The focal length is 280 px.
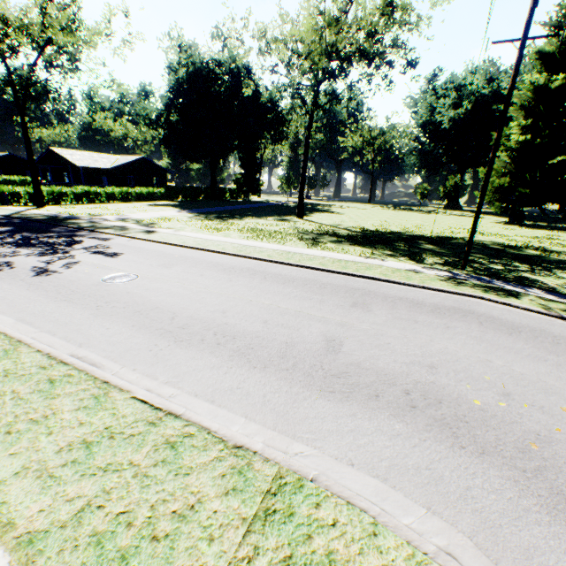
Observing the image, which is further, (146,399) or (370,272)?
(370,272)

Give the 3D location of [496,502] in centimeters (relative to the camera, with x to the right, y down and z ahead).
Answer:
(249, 256, 329)

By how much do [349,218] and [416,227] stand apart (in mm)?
7849

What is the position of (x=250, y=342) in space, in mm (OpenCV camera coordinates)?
(-728, 1346, 6383)

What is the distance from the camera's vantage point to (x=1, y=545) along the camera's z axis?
2.63 meters

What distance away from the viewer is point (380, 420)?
4402 mm

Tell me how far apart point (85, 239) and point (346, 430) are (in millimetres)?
17314

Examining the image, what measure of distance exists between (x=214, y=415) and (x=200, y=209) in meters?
34.6

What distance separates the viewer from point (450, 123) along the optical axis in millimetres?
51438

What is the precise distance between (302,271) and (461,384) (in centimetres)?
742

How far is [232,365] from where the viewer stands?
556 cm

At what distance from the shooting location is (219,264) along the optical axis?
482 inches

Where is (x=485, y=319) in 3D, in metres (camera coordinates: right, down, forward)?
(5.86, 1.06, 8.17)

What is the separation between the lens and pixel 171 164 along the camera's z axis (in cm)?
7769

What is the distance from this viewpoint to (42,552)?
8.52 feet

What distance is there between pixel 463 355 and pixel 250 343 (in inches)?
186

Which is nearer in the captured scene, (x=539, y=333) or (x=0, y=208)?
(x=539, y=333)

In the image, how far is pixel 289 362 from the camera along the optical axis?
5758 mm

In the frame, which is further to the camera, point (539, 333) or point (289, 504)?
point (539, 333)

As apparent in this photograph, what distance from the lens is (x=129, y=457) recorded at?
3516 millimetres

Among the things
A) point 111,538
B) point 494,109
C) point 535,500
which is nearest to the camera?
point 111,538

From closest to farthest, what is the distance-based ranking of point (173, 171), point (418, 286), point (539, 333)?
point (539, 333) < point (418, 286) < point (173, 171)

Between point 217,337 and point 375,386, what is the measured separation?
354 centimetres
